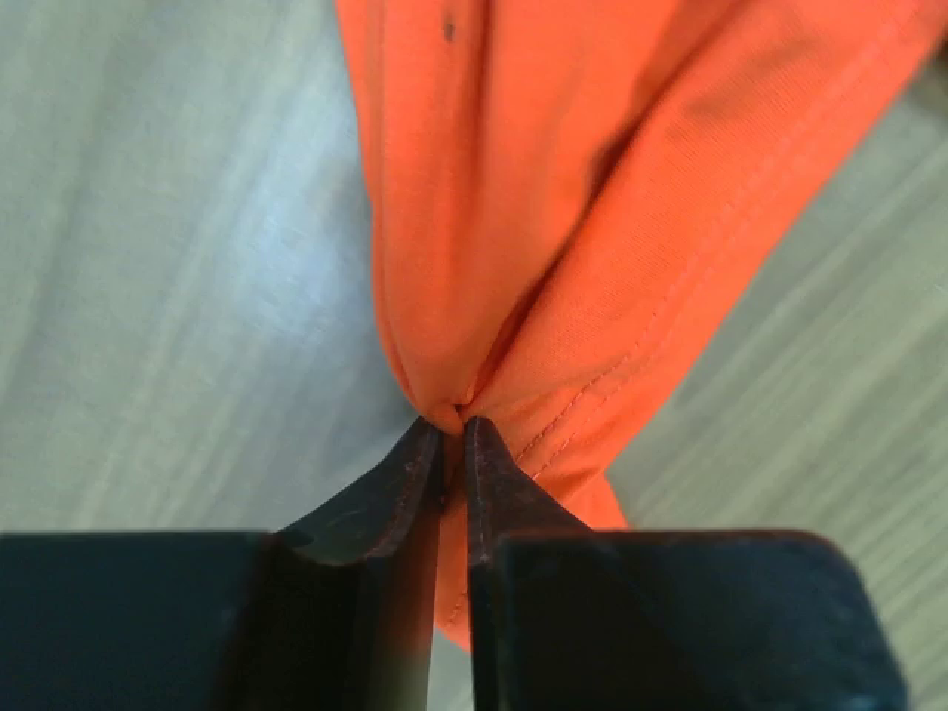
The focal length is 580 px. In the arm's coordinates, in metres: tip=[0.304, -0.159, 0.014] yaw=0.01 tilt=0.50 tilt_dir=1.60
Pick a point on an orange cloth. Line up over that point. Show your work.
Orange cloth: pixel (590, 166)
Going straight down, the gripper lands at: (455, 423)
Error right in the picture ≈ 0.031 m
Error up in the picture ≈ 0.064 m
Picture right, in the arm's axes = (cos(yaw), sin(yaw)) = (cos(0.01), sin(0.01)) = (1.000, 0.010)
Picture up, in the arm's axes = (-sin(yaw), cos(yaw)) = (-0.010, 1.000)
Move = error right × picture right + error up × picture up = 0.031 × (1.000, 0.010) + 0.064 × (-0.010, 1.000) = (0.030, 0.064) m
Target = tip + move = (0.304, -0.159) + (0.030, 0.064) = (0.334, -0.095) m
Distance to move = √(0.030² + 0.064²) = 0.071 m
Lined up already (within 0.02 m)? 0.071 ≥ 0.02, so no
